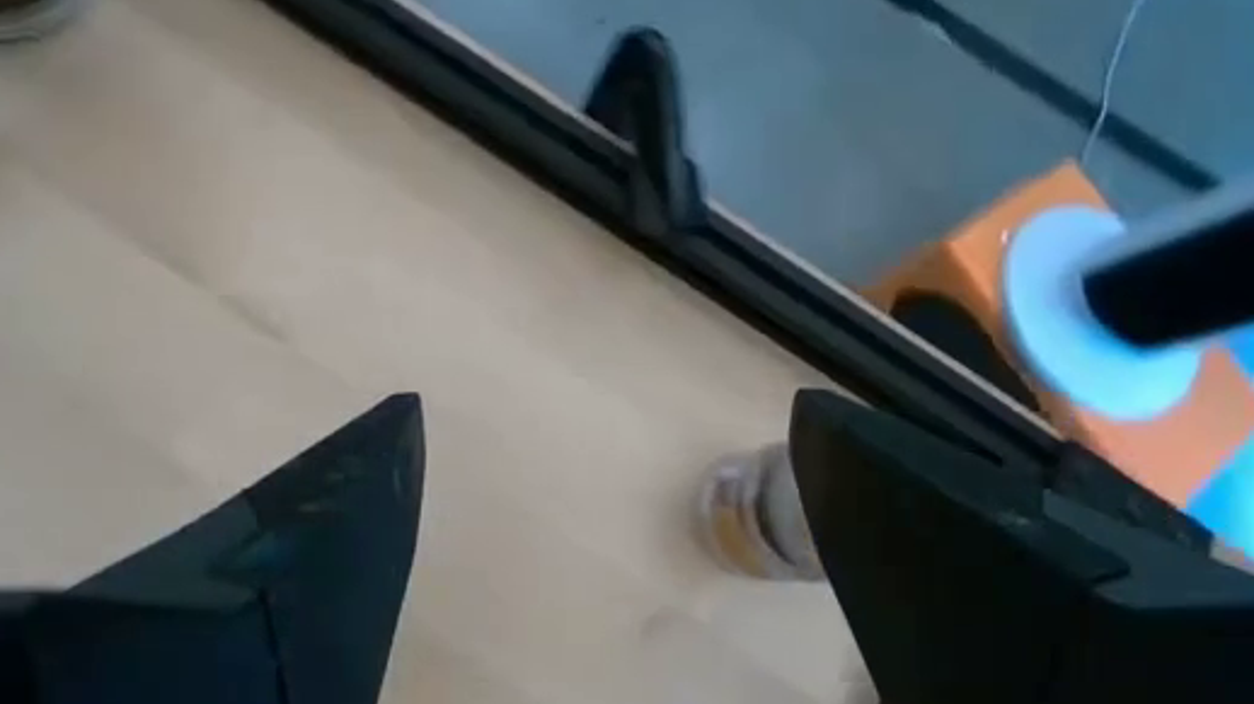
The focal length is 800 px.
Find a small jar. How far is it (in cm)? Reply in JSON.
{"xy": [758, 511], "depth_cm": 23.7}
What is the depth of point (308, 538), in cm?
6.7
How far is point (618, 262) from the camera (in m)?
0.290
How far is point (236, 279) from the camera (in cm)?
25.9
